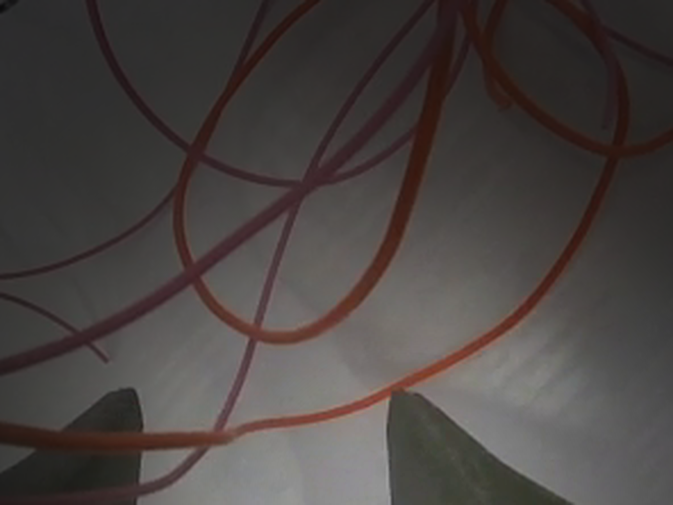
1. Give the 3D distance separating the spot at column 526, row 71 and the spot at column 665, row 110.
That's roughly 2.6 cm.
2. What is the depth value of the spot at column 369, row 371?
The spot at column 369, row 371 sits about 17.7 cm away.
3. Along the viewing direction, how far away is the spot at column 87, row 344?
It's 19.6 cm away.
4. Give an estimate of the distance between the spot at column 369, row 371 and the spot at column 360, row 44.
About 6.7 cm apart.
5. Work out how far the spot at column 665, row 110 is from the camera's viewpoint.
Roughly 16.7 cm.
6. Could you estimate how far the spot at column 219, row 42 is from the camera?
Estimated at 19.6 cm.
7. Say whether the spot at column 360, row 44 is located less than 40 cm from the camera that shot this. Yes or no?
Yes.
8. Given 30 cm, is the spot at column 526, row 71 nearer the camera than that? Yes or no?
Yes.
